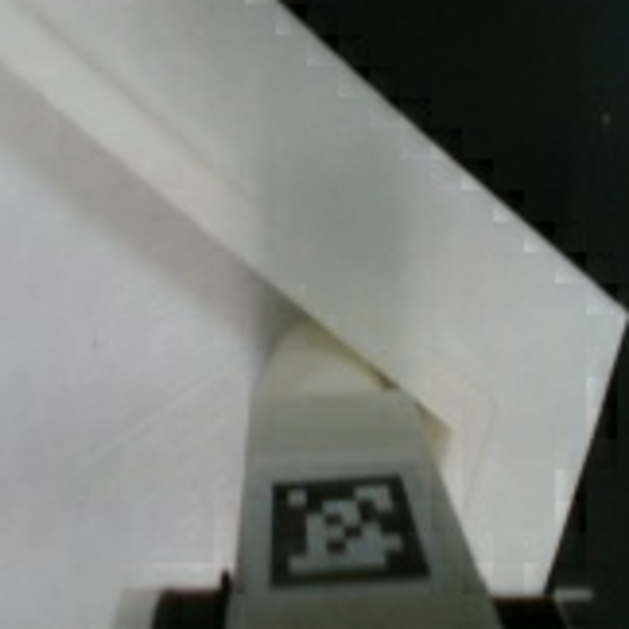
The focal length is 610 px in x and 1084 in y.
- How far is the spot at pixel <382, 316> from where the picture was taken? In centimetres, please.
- approximately 12.0 cm
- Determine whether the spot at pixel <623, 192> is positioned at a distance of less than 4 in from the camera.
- no
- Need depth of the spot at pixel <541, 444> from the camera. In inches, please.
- approximately 4.9 in
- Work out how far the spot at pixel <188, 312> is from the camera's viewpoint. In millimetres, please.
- approximately 145 mm
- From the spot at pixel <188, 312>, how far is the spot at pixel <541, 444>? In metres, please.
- approximately 0.080 m
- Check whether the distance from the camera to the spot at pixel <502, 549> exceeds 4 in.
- yes
